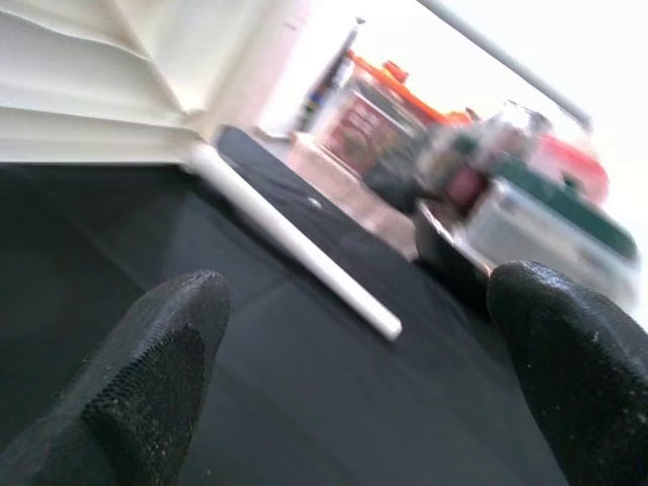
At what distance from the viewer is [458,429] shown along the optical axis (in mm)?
439

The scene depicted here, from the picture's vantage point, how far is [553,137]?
113.5 cm

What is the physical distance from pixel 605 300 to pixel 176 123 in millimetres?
464

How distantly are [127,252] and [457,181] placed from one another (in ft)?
3.112

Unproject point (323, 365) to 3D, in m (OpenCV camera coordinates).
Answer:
(-0.003, 0.125, 0.405)

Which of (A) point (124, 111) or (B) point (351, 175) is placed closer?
(A) point (124, 111)

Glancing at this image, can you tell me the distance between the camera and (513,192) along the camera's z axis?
738 mm

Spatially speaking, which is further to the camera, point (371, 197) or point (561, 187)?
point (371, 197)

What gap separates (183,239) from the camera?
443mm

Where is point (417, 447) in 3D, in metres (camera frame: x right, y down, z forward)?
(0.085, 0.195, 0.384)

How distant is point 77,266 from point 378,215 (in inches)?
34.85

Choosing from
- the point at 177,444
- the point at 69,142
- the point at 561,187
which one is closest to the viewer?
the point at 177,444

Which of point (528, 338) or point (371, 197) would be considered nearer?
point (528, 338)

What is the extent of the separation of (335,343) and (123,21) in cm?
35.3

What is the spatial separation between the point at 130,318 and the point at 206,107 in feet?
1.485

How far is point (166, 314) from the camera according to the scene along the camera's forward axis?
0.073 m

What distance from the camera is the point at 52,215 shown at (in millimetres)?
360

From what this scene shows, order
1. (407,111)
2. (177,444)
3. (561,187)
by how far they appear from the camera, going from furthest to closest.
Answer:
(407,111)
(561,187)
(177,444)

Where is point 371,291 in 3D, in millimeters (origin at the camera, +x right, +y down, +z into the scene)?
(64, 76, 594)

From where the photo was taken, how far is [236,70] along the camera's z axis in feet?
1.560

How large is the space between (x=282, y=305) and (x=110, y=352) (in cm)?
38.8

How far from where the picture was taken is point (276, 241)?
0.547 m

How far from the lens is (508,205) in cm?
73.1
